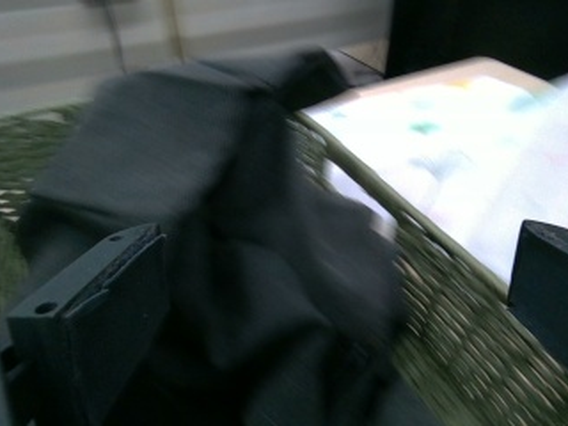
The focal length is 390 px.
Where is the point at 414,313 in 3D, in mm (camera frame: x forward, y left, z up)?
(264, -91, -70)

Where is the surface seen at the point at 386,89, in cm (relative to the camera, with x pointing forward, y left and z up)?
(61.2, -16.4, 19.8)

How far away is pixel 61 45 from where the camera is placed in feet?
4.040

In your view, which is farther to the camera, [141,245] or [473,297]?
[473,297]

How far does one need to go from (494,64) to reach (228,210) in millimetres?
713

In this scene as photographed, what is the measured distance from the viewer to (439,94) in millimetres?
605

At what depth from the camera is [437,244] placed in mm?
228

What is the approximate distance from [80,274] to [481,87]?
698 millimetres

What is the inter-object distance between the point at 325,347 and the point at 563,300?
98mm

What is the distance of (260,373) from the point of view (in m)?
0.162

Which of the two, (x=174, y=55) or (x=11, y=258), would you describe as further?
(x=174, y=55)

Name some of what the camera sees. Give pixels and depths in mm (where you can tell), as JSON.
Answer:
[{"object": "basket", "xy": [457, 307], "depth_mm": 227}, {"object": "black clothing", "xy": [217, 205]}]

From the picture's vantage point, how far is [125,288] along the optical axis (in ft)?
0.249

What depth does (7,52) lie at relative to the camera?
117.4cm

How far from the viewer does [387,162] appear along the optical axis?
0.474 metres

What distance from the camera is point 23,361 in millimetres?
61

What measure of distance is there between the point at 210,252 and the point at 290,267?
3.4 cm

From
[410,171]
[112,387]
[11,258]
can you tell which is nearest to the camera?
[112,387]
